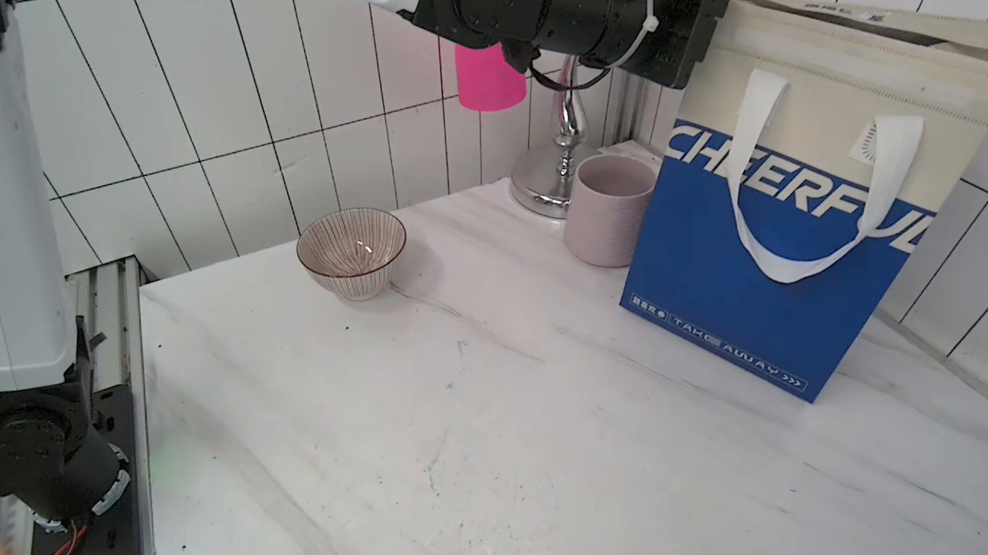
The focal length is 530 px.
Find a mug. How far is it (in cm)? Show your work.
Position in the image: (615, 180)
Endpoints: (592, 263), (621, 156)
Size in the image = √((621 − 592)² + (263 − 156)²) = 111 px
Real size ≈ 12.3 cm
Depth = focal length × real size / size in the image = 530 × 12.3 / 111 = 58.7 cm
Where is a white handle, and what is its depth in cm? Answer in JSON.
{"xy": [902, 130], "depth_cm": 35.8}
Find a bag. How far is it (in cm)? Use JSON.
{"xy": [838, 113], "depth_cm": 38.5}
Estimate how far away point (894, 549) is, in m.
0.403
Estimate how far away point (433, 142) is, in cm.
73.6
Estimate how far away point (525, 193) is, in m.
0.713
